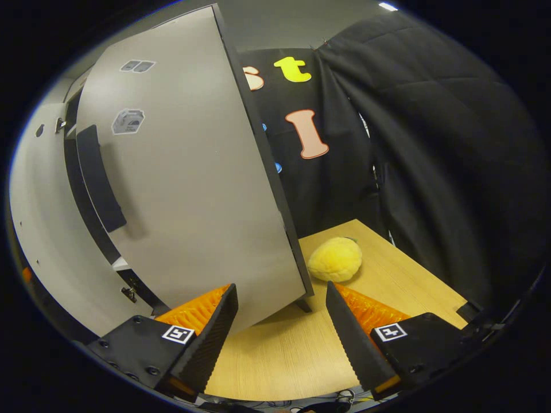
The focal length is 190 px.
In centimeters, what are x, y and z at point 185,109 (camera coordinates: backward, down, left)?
(-18.0, -14.0, 11.5)

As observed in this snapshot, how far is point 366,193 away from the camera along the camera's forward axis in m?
0.867

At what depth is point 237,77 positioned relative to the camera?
20.7 centimetres

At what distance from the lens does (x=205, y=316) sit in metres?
0.088

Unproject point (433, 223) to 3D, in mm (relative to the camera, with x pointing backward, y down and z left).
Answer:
(-540, 75, -650)

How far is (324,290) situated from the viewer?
49.0 centimetres

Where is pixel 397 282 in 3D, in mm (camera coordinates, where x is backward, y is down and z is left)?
(-415, 259, -366)

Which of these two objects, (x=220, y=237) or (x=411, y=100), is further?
(x=411, y=100)

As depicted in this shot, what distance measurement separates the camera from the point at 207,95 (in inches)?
7.53

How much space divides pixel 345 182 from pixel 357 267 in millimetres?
523

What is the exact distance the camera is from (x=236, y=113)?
21.9 cm

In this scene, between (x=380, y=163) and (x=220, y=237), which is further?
(x=380, y=163)

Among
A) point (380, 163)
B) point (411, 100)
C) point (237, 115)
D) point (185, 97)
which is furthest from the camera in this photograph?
point (380, 163)

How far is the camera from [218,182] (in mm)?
220

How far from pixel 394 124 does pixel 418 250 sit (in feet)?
2.177

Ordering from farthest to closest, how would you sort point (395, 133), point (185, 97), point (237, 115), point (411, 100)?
1. point (395, 133)
2. point (411, 100)
3. point (237, 115)
4. point (185, 97)

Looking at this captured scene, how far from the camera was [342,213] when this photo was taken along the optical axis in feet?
2.989

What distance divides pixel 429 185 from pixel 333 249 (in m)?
0.492

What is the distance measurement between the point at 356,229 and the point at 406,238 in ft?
0.928

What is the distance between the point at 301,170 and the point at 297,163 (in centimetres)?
4.4

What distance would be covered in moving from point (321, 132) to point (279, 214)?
0.730m

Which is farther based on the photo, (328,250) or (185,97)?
(328,250)

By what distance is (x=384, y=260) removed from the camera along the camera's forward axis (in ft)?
1.727
